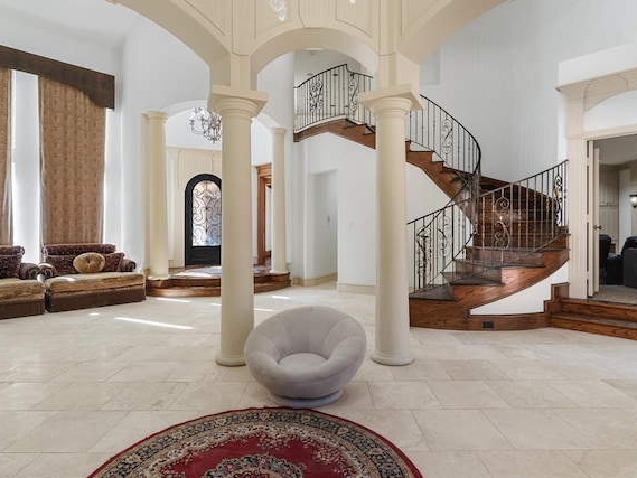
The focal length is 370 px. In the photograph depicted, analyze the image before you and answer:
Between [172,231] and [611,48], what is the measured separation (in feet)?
32.0

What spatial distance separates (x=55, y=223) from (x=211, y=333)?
190 inches

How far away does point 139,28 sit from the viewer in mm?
7706

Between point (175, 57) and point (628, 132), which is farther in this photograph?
point (175, 57)

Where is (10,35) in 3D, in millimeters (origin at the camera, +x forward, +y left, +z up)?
(6841, 5599, 3711)

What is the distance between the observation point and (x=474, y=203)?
5752 millimetres

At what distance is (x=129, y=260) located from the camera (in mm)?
7450

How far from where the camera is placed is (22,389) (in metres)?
3.10

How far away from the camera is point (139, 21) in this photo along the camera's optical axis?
7631mm

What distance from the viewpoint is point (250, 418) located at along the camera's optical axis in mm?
2521

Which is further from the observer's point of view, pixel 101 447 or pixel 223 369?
pixel 223 369

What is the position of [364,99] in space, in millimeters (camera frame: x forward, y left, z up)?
(3512, -446, 1347)

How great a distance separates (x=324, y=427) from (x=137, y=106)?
767 cm

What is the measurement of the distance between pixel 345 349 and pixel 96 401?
1.94 metres

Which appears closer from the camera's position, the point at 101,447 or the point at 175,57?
the point at 101,447

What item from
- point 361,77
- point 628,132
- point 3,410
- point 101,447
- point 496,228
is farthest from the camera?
point 361,77

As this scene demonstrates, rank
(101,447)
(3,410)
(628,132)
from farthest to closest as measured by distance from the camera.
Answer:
(628,132) → (3,410) → (101,447)

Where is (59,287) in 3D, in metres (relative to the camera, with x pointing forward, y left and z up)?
(6.10, 4.21, -0.79)

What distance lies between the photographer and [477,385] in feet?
9.91

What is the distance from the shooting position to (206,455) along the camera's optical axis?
2094 mm

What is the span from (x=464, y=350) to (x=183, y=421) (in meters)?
2.89

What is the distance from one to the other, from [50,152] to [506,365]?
8.48m

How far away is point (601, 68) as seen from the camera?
4.81 m
